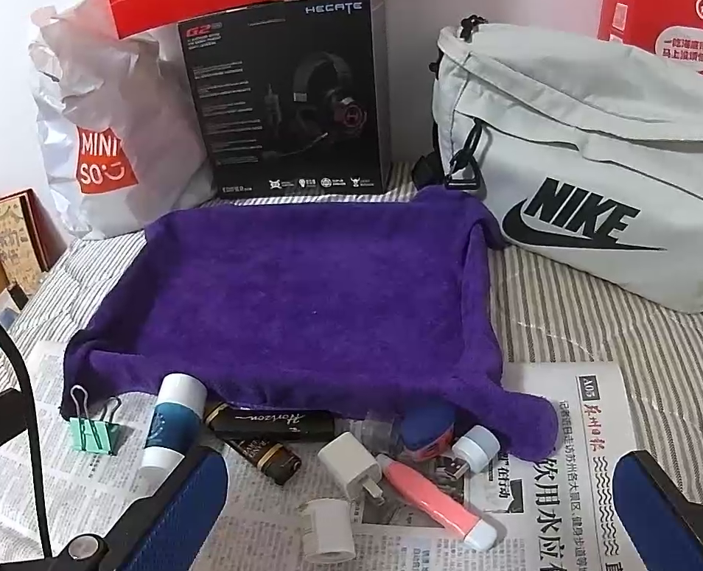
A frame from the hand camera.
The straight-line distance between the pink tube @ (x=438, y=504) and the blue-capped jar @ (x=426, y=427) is 46 mm.
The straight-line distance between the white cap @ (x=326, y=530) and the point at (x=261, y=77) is 423 mm.
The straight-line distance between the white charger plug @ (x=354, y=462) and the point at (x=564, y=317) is 210 mm.
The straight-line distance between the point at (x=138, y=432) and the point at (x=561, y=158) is 400 mm.
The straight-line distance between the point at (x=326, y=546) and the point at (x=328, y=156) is 398 mm.
